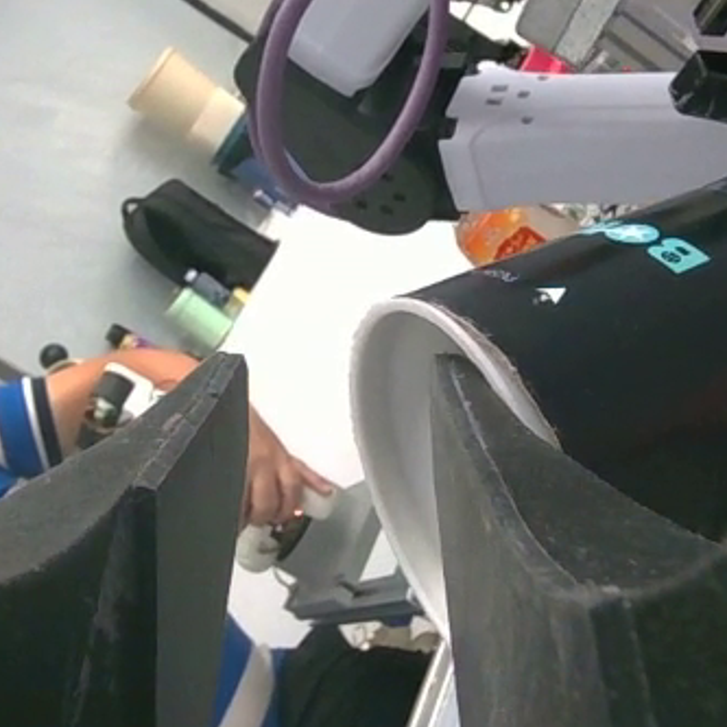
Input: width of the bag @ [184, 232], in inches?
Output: 10.2
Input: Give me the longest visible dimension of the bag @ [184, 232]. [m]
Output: 0.440
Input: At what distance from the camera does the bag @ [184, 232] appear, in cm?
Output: 277.3
